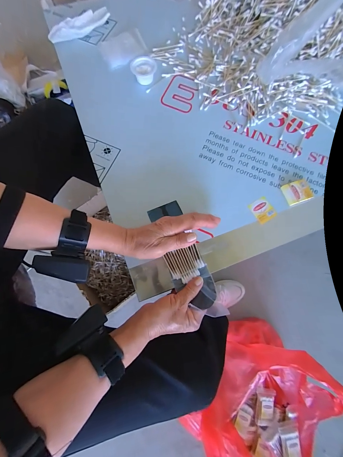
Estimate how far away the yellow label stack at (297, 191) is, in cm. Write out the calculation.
Edges: (284, 197), (309, 186)
Physical span: about 5.2 cm
Apparent span = sqrt((309 - 284)^2 + (197 - 186)^2) = 27 px
Focal length: about 210 px
Depth = focal length * physical span / apparent span = 210 * 5.2 / 27 = 40.4 cm
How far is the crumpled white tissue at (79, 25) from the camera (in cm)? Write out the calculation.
Edges: (48, 37), (110, 14)
Physical span: about 15.1 cm
Apparent span = sqrt((110 - 48)^2 + (37 - 14)^2) = 66 px
Depth = focal length * physical span / apparent span = 210 * 15.1 / 66 = 48.0 cm
